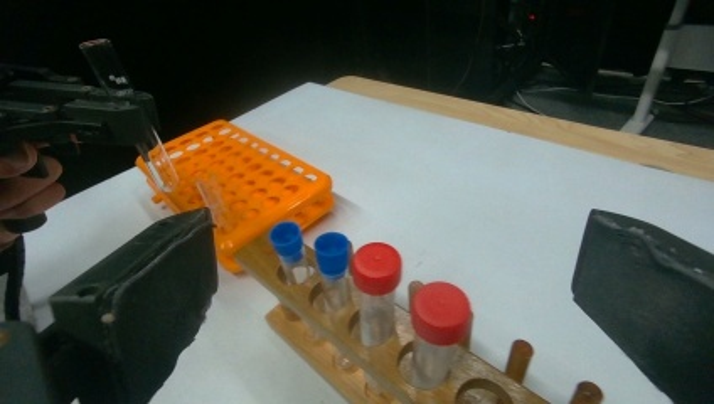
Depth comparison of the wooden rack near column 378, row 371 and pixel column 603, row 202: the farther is pixel column 603, row 202.
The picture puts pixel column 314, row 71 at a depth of 150 centimeters.
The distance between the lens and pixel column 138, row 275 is 6 centimeters.
